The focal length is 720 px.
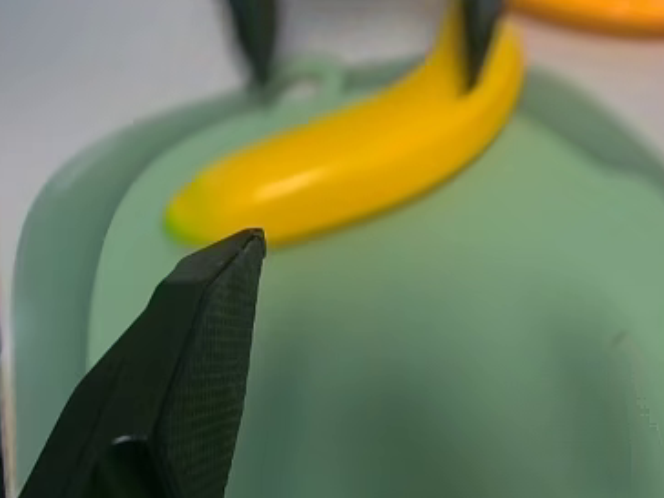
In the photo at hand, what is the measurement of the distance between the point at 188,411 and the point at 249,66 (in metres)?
0.20

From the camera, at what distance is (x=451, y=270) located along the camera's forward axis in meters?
0.22

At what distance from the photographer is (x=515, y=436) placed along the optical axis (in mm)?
179

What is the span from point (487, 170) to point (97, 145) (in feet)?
0.47

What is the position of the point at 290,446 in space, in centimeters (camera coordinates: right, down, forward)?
(-1.0, 4.9, 18.2)

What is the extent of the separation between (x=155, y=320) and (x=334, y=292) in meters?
0.12

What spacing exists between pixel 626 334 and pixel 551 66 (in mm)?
143

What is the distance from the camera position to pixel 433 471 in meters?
0.17

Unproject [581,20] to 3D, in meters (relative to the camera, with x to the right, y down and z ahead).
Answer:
(0.113, -0.104, 0.311)

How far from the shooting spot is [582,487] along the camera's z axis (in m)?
0.17

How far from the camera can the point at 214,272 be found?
0.357 feet

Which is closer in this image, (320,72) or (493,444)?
(493,444)

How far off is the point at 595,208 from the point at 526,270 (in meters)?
0.04

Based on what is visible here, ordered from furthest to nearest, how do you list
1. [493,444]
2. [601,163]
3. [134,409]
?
[601,163]
[493,444]
[134,409]

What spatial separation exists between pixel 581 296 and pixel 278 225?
0.10 meters

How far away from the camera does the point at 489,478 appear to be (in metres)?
0.17

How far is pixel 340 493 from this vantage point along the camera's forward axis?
17.3 cm

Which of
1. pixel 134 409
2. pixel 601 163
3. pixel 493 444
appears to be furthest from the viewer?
pixel 601 163

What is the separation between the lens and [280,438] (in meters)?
0.18

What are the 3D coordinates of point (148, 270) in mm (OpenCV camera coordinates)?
(-55, 6, 226)

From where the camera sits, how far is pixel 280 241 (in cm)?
23.2

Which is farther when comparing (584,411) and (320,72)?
(320,72)
